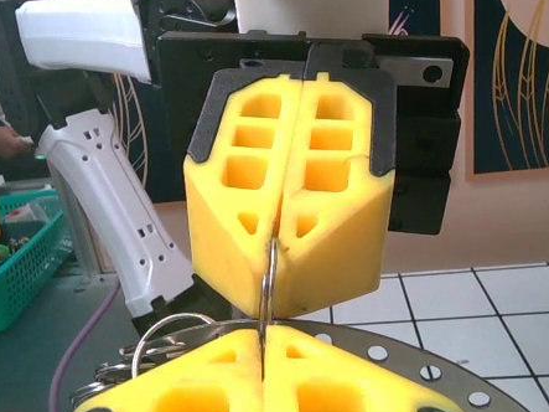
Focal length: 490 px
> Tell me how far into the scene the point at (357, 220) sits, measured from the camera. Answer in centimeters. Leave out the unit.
11.0
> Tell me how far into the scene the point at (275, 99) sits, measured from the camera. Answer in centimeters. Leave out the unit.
13.5
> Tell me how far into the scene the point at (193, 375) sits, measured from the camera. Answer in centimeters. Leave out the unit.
7.3
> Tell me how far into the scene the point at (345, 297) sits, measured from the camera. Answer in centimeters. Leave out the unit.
11.9
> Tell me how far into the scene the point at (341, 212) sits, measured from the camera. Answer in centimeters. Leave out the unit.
10.8
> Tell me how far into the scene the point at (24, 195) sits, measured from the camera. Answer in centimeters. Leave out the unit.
91.6
